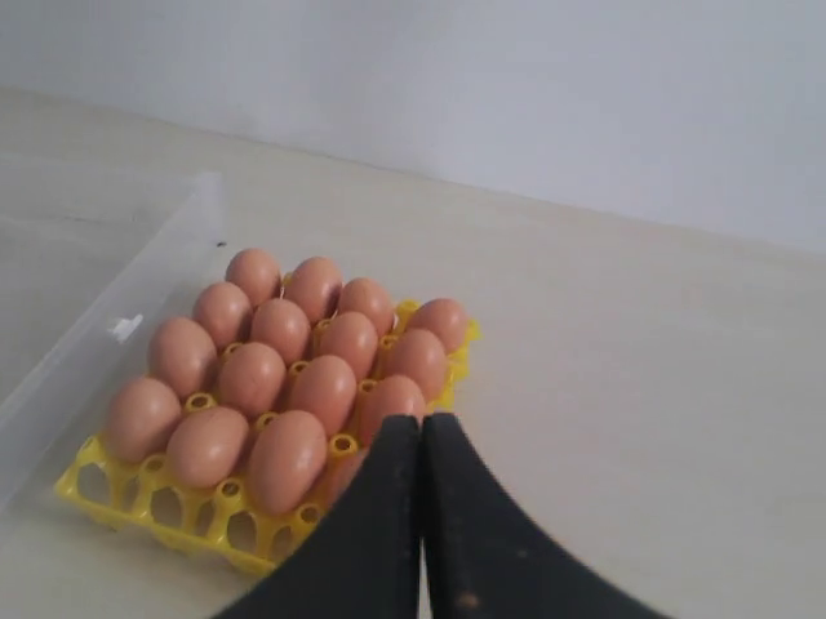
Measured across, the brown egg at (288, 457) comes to 1.6 inches.
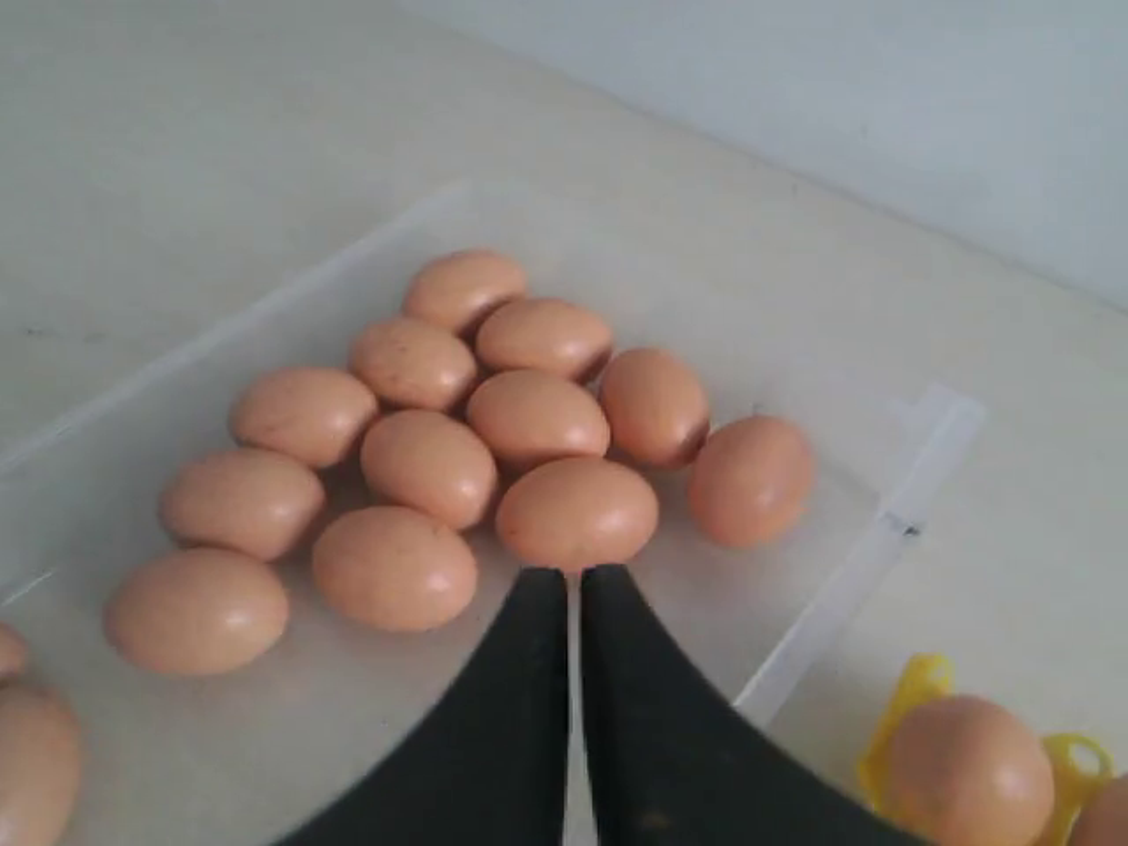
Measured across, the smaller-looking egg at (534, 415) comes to 1.9 inches.
